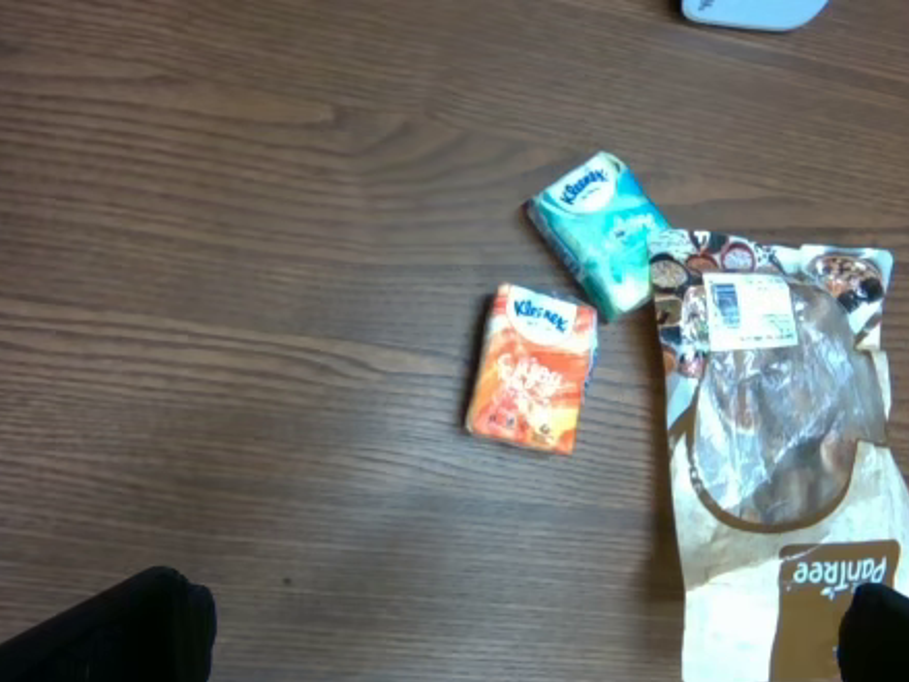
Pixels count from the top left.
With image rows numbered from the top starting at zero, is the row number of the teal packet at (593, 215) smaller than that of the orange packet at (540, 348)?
yes

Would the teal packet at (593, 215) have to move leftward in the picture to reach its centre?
yes

